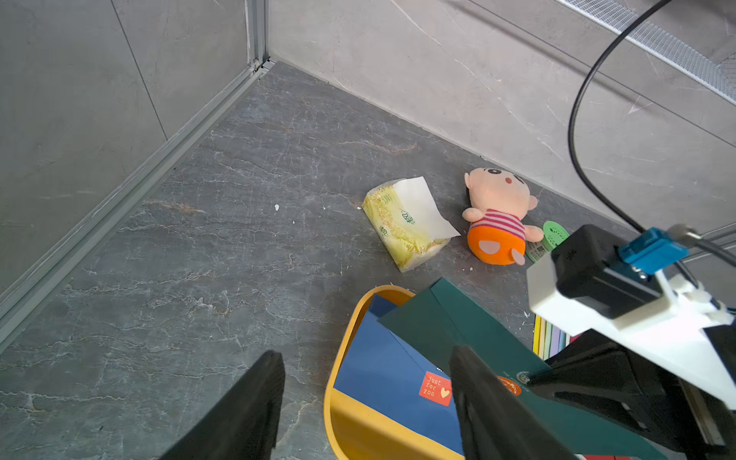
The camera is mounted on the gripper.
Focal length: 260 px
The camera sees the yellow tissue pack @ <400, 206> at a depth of 399 millimeters.
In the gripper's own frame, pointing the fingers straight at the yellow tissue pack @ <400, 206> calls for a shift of 50 millimeters right and 75 millimeters down.
